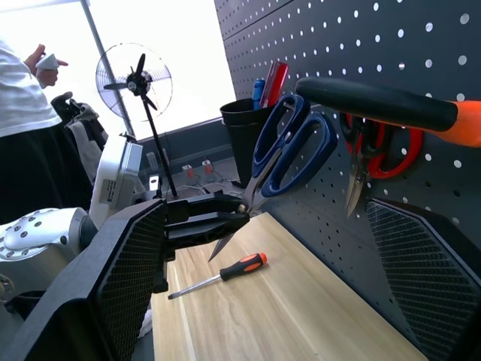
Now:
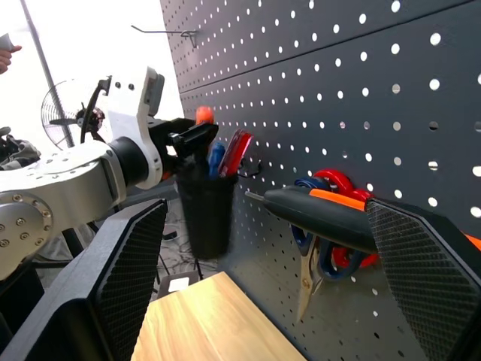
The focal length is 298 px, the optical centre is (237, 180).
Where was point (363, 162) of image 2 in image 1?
[396, 72]
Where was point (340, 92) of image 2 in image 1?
[375, 4]
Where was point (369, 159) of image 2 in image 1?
[402, 68]
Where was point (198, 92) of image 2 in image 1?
[241, 35]
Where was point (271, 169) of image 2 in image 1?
hidden
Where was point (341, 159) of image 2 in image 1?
[376, 73]
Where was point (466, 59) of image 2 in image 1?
out of view
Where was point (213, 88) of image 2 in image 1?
[255, 28]
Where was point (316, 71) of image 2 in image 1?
out of view
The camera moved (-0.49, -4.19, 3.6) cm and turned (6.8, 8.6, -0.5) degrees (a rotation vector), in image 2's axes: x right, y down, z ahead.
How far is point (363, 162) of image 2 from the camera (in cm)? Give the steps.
Match in image 1: (396, 72)
Lens distortion: small
With the camera's turn undone = (396, 72) rotated by (-6.8, -8.6, 0.5) degrees = (339, 117)
Parallax in y = 117 − 162 = -45 px
Pixels from centre = 117 − 180 = -63 px
Depth = (focal length × move down − pixels from centre × move ahead) ÷ parallax = (298 × (-4.19) − (-63) × 3.6) ÷ (-45) = (-1248.62 − (-226.8)) ÷ (-45) = -1021.82 ÷ (-45) = 22.7 cm
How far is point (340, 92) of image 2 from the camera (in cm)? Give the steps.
Match in image 1: (375, 4)
Lens distortion: small
With the camera's turn undone = (375, 4) rotated by (-6.8, -8.6, 0.5) degrees = (319, 57)
Parallax in y = 57 − 92 = -35 px
Pixels from centre = 57 − 180 = -123 px
Depth = (focal length × move down − pixels from centre × move ahead) ÷ parallax = (298 × (-4.19) − (-123) × 3.6) ÷ (-35) = (-1248.62 − (-442.8)) ÷ (-35) = -805.82 ÷ (-35) = 23.0 cm
